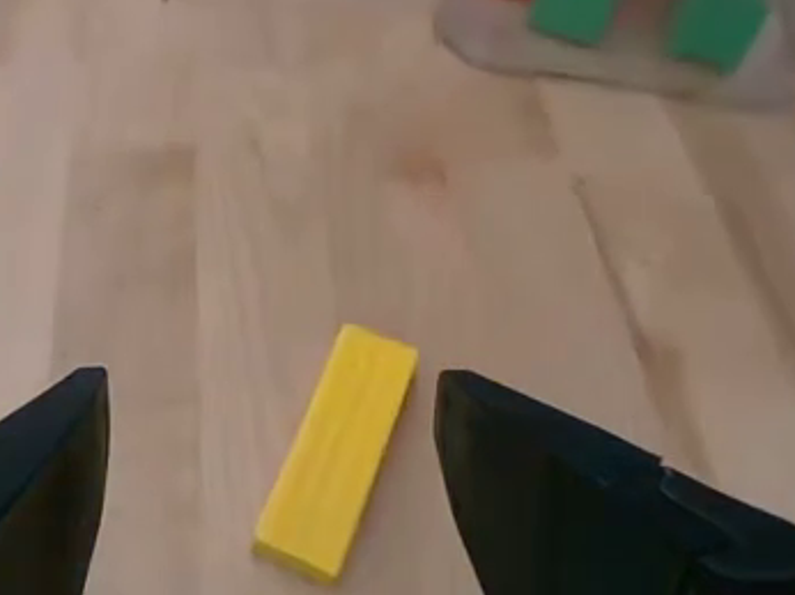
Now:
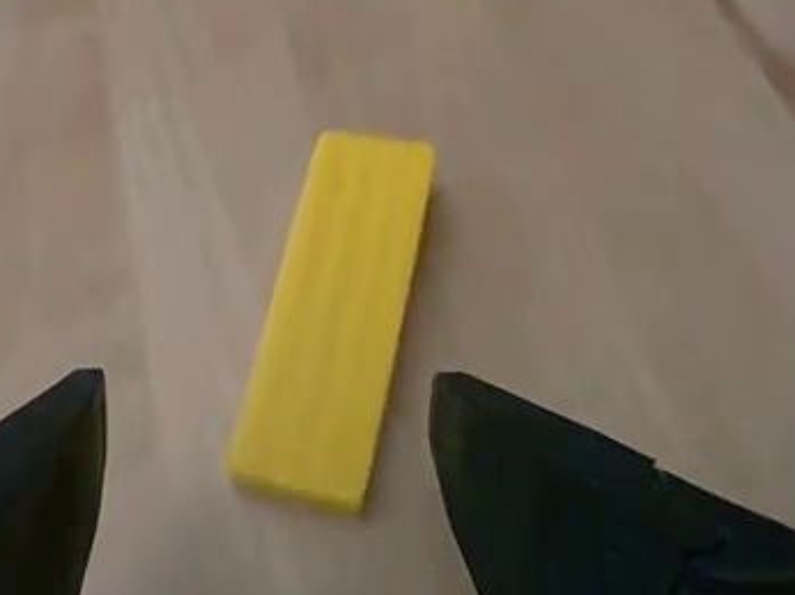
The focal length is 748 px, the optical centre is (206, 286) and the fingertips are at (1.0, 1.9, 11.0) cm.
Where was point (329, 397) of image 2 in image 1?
[327, 504]
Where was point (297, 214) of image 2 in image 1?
[323, 380]
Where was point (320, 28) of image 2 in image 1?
[351, 244]
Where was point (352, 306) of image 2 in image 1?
[350, 448]
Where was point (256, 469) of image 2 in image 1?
[271, 540]
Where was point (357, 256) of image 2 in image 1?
[358, 416]
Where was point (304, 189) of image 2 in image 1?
[328, 363]
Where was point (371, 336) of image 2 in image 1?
[359, 470]
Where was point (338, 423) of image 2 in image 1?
[329, 518]
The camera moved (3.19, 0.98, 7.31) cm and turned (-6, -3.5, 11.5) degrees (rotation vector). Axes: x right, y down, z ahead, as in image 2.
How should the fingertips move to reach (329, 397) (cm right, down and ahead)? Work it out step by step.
Same point in image 1: (327, 504)
Lens distortion: small
Corrected for the turn = (327, 504) rotated by (6, 3.5, -11.5) degrees = (404, 392)
Parallax in x = 404 - 329 = 75 px
Pixels from centre = 404 - 206 = 198 px
Depth = (focal length * move right - pixels from centre * move ahead) / parallax = (748 * 3.19 - 198 * 7.31) / 75 = (2386.12 - 1447.38) / 75 = 938.74 / 75 = 12.5 cm
Right of the camera = (x - centre x) * depth / focal length = (329 - 206) * 12.5 / 748 = 2.1 cm
Down from the camera = (y - centre y) * depth / focal length = (397 - 286) * 12.5 / 748 = 1.9 cm
Offset = (right, down, depth) - fingertips = (2.1, 1.9, 12.5) - (1.0, 1.9, 11.0) = (1.1, 0.0, 1.5) cm
Between the fingers? maybe
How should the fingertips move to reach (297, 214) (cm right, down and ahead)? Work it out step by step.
Same point in image 1: (323, 380)
Lens distortion: small
Corrected for the turn = (323, 380) rotated by (6, 3.5, -11.5) degrees = (378, 272)
Parallax in x = 378 - 297 = 81 px
Pixels from centre = 378 - 206 = 172 px
Depth = (focal length * move right - pixels from centre * move ahead) / parallax = (748 * 3.19 - 172 * 7.31) / 81 = (2386.12 - 1257.32) / 81 = 1128.8 / 81 = 13.9 cm
Right of the camera = (x - centre x) * depth / focal length = (297 - 206) * 13.9 / 748 = 1.7 cm
Down from the camera = (y - centre y) * depth / focal length = (214 - 286) * 13.9 / 748 = -1.3 cm
Offset = (right, down, depth) - fingertips = (1.7, -1.3, 13.9) - (1.0, 1.9, 11.0) = (0.7, -3.2, 2.9) cm
Between the fingers? no
